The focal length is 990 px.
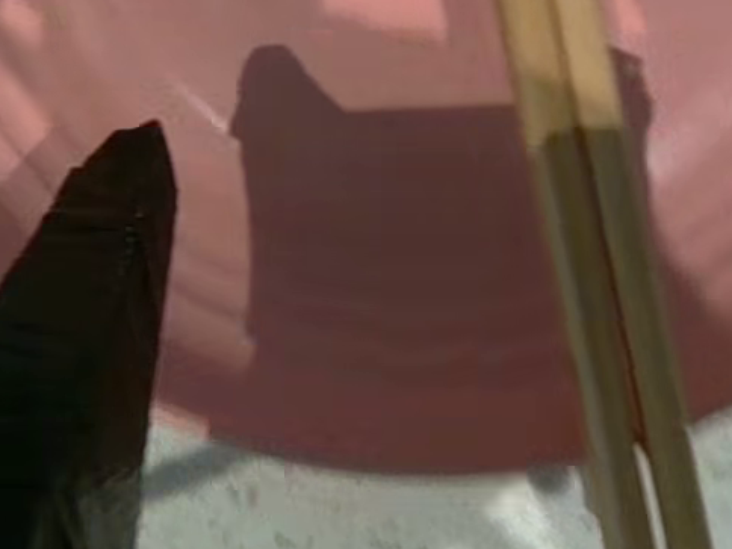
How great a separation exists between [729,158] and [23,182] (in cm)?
12.3

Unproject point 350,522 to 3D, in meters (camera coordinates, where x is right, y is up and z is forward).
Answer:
(-0.003, -0.046, 0.186)

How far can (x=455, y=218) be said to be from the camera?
176mm

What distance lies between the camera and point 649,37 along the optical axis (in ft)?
0.576

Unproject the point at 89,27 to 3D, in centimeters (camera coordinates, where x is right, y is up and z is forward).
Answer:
(-4.9, 4.4, 17.2)

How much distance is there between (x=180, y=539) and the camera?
0.608ft

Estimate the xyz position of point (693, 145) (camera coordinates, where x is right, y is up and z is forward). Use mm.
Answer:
(59, 23, 175)

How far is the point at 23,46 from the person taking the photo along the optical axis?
170mm

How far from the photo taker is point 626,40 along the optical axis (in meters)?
0.176

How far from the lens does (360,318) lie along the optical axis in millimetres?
178

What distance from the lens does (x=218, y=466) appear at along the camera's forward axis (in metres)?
0.184

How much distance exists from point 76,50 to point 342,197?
0.054 m

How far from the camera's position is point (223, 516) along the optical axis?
0.608 feet

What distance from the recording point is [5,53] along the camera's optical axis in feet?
0.553

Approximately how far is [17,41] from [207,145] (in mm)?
37
